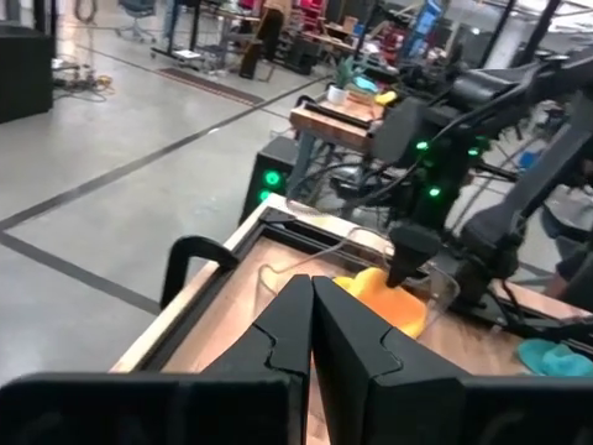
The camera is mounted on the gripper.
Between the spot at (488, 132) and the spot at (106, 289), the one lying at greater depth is the spot at (106, 289).
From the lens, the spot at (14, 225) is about 1.84m away.
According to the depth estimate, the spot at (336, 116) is 1.73m from the camera.
